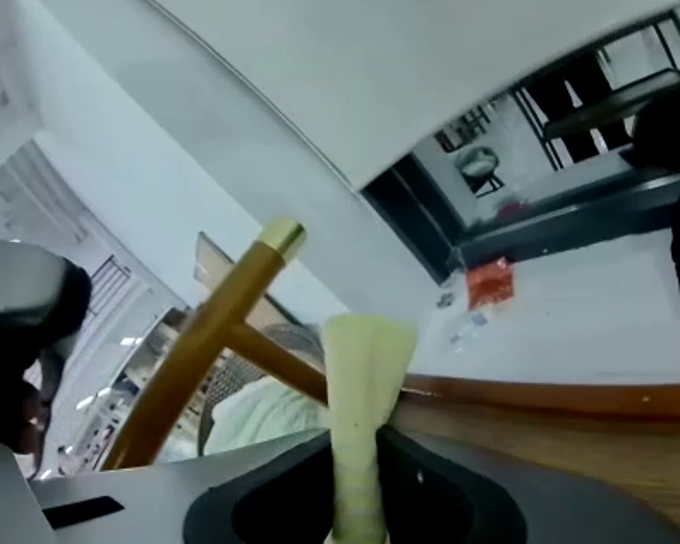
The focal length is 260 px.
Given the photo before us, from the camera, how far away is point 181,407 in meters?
0.122

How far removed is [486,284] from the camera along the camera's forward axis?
1.830ft

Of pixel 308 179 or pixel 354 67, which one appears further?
pixel 308 179

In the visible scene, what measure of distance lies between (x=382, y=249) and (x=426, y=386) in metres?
0.495

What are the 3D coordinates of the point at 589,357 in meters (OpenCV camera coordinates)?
(0.365, 0.116, 0.271)

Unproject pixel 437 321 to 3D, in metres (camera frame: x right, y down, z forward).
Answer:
(0.244, 0.123, 0.618)

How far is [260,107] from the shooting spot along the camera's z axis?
0.518 meters

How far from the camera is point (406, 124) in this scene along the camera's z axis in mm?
405

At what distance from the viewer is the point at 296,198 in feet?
1.715

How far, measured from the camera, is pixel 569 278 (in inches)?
15.56

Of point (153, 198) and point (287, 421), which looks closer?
point (287, 421)

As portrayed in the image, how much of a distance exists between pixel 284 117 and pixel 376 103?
0.222 m

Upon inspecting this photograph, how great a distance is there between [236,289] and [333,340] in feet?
0.270

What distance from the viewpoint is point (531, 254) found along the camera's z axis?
509 mm

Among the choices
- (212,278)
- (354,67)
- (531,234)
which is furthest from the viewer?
(212,278)

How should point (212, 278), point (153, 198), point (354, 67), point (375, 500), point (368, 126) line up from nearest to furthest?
point (375, 500) → point (354, 67) → point (368, 126) → point (153, 198) → point (212, 278)

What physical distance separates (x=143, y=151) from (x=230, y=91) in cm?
26.1

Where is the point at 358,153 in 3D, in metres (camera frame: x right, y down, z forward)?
(0.034, -0.238, 0.504)

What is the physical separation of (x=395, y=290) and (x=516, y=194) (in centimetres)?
55.8

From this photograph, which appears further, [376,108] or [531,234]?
[531,234]

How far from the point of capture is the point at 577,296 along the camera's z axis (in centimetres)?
35.6

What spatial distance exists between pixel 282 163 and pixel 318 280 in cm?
25.2

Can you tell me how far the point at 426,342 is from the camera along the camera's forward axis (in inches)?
23.35
